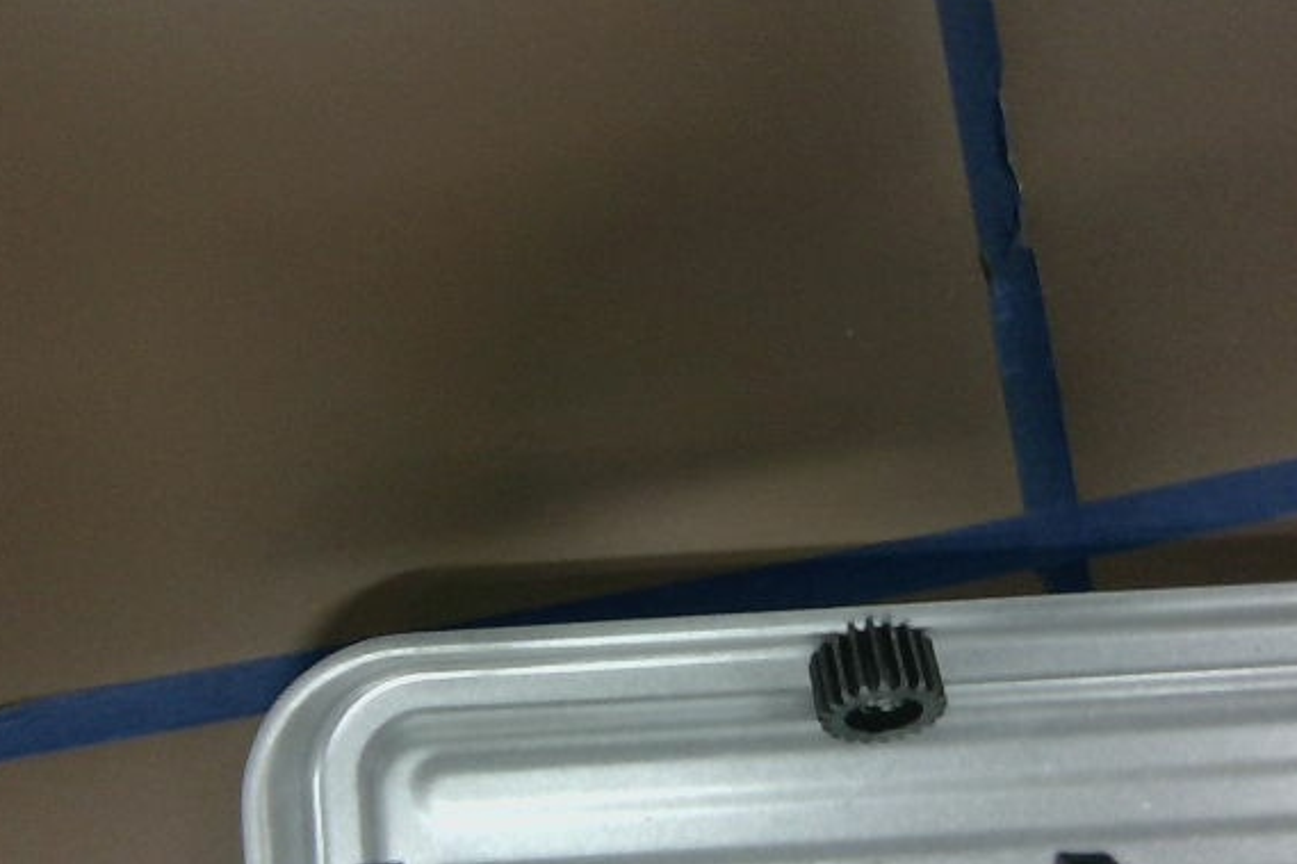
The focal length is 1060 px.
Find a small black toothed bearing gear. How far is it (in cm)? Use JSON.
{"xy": [876, 673], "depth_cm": 17.3}
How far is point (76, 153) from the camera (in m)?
0.191
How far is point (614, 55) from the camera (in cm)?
19.2
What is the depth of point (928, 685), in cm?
17.4
